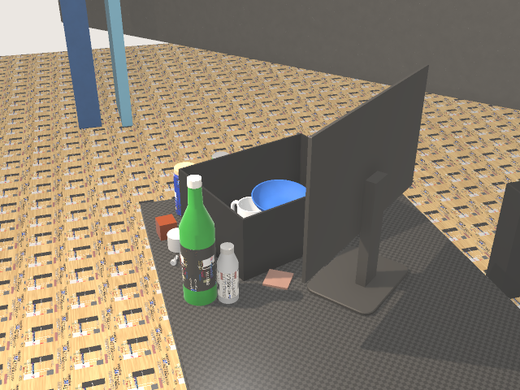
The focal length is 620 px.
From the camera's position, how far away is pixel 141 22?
603.1 cm

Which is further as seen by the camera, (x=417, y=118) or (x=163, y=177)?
(x=163, y=177)

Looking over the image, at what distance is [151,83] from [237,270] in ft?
12.59

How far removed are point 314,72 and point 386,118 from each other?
157.45 inches

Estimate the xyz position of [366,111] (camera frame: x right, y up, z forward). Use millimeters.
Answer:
(206, 162, 1201)

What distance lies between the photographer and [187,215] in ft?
4.22

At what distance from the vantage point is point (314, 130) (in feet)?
13.59

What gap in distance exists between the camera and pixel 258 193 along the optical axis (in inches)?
62.27

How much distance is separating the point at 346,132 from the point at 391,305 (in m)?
0.44

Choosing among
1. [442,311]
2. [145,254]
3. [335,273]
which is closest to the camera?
[442,311]

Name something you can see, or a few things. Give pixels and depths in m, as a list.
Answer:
- bottle (197,248): 1.299 m

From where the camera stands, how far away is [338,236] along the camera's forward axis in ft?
4.17

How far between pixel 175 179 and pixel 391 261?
59.9 cm

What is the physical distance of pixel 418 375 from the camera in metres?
1.20

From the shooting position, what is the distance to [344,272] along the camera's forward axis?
4.811ft

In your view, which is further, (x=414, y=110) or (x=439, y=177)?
(x=439, y=177)

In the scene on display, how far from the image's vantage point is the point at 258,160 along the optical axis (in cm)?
172.3

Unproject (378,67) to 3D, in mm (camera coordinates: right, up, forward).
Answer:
(938, 1015, 4911)
